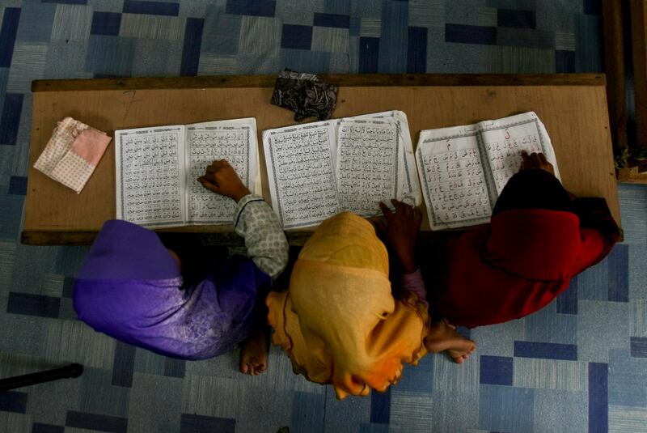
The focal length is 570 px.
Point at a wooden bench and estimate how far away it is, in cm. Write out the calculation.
Location: (252, 98)
Endpoints: (30, 150), (604, 110)
Apparent span = √((604 - 30)² + (150 - 110)²) = 575 px
Real span ≈ 138.6 cm
Distance = focal length × real span / apparent span = 570 × 138.6 / 575 = 137.4 cm
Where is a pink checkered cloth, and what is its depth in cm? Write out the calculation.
Location: (73, 153)
Endpoints: (52, 178), (92, 128)
Apparent span = √((92 - 52)² + (178 - 128)²) = 64 px
Real span ≈ 15.5 cm
Distance = focal length × real span / apparent span = 570 × 15.5 / 64 = 138.0 cm
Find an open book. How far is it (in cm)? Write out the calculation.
Location: (339, 167)
Endpoints: (269, 180), (412, 153)
Apparent span = √((412 - 269)² + (180 - 153)²) = 146 px
Real span ≈ 34.7 cm
Distance = focal length × real span / apparent span = 570 × 34.7 / 146 = 135.5 cm
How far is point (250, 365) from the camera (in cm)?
159.2
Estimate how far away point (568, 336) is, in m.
1.601
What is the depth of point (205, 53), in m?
1.759
